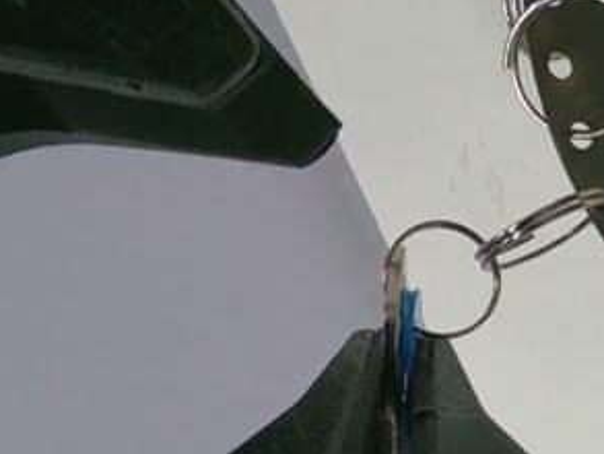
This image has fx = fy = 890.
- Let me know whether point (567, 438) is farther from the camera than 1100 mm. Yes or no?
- No
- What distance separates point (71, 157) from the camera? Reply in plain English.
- Close to 728 mm.
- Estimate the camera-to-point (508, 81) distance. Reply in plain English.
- 449 mm from the camera.
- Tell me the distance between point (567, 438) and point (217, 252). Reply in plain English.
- Just about 321 mm.
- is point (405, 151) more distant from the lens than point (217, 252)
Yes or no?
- No
